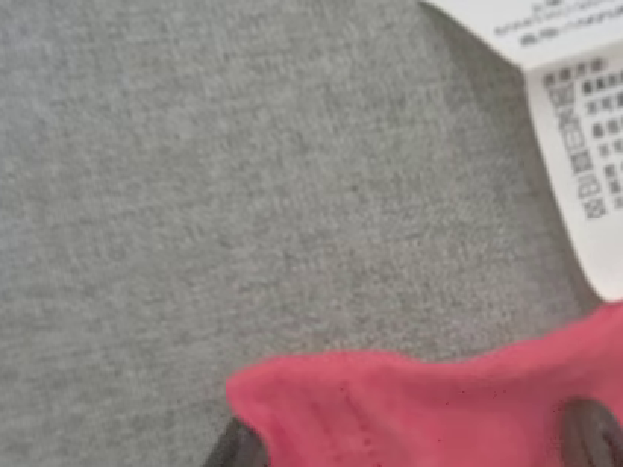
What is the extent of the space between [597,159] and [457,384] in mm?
37

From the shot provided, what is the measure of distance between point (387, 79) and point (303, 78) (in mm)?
13

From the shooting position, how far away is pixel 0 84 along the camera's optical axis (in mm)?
115

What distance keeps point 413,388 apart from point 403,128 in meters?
0.040

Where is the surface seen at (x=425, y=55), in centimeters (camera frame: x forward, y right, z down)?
(11.9, 1.8, -2.7)

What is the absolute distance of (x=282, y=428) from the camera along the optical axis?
98 mm

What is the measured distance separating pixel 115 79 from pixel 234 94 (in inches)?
0.66

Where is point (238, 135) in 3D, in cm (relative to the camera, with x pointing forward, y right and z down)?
(11.4, -1.0, -1.4)

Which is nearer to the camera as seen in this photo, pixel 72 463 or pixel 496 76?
pixel 72 463

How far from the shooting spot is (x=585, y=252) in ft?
0.331

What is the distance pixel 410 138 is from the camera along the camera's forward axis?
114mm

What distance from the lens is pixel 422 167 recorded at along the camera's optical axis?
11.3 centimetres

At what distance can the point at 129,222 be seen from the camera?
0.109 metres

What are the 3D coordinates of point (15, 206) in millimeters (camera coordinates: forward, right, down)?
(109, -40, -3)

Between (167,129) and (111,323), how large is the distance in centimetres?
2.9

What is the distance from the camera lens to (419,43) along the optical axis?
12.0 centimetres

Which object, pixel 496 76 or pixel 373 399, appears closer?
pixel 373 399

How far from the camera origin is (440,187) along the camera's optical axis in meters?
0.112

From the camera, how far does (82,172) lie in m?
0.111

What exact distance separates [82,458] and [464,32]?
0.085 meters
